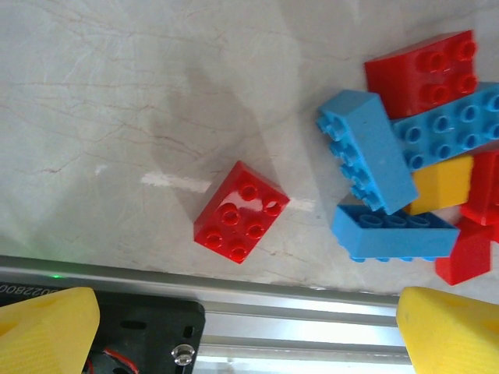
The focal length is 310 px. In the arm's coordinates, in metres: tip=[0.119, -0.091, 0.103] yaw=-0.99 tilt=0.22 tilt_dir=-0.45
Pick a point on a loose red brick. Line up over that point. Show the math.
Loose red brick: at (242, 209)
Where the gripper would land: (220, 210)
Offset right in the image ≈ 0.011 m
Offset up in the image ≈ -0.001 m
Image right, in the arm's axes = (cos(yaw), sin(yaw)) = (cos(-0.99), sin(-0.99)) = (0.549, -0.836)
Image up, in the arm's axes = (-sin(yaw), cos(yaw)) = (0.836, 0.549)
Move = offset right × image right + offset up × image up = 0.011 × (0.549, -0.836) + (-0.001) × (0.836, 0.549) = (0.005, -0.010) m
Target = tip + move = (0.119, -0.091) + (0.005, -0.010) = (0.124, -0.101) m
Length of the move = √(0.005² + (-0.010)²) = 0.011 m
Already lined up (within 0.02 m)? 0.011 < 0.02, so yes
